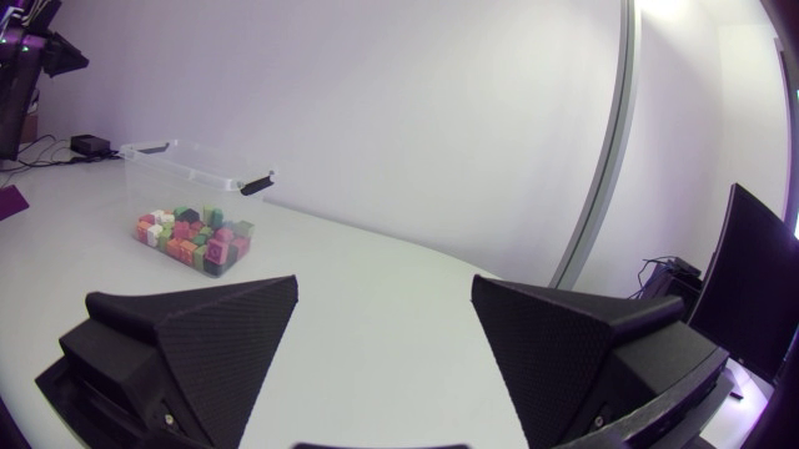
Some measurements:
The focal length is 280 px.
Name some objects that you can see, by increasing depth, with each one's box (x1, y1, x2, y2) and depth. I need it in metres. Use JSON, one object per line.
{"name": "clear plastic box", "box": [120, 140, 273, 277], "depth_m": 0.354}
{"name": "colored cube", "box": [174, 221, 190, 239], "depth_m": 0.376}
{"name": "colored cube", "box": [147, 224, 164, 247], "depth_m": 0.379}
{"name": "colored cube", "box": [166, 238, 181, 259], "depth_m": 0.387}
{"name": "colored cube", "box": [180, 241, 197, 266], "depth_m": 0.387}
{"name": "colored cube", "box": [213, 227, 233, 243], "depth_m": 0.388}
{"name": "colored cube", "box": [205, 238, 228, 266], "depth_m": 0.390}
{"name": "colored cube", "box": [233, 221, 255, 238], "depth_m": 0.455}
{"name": "colored cube", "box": [230, 238, 250, 259], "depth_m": 0.471}

